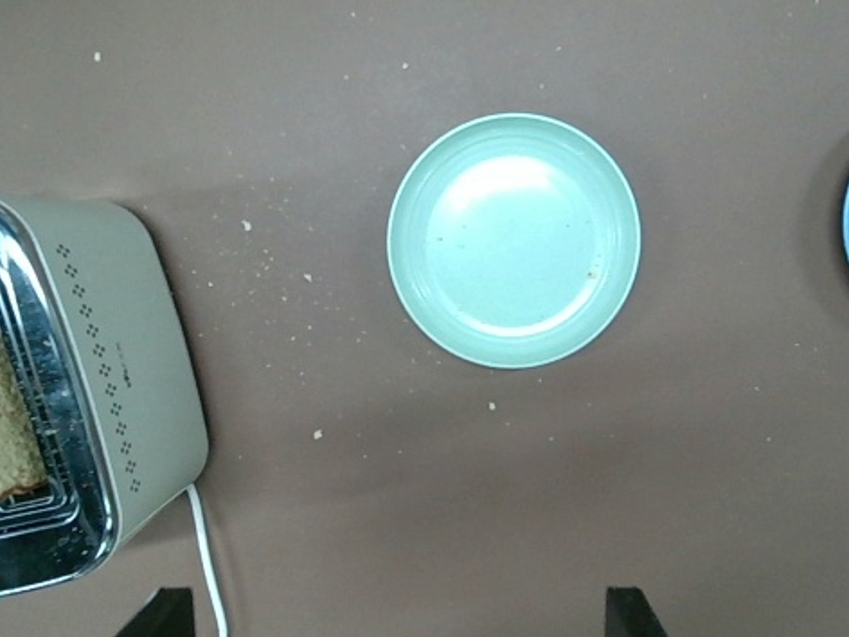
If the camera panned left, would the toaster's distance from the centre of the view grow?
no
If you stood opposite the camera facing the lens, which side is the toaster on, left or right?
right
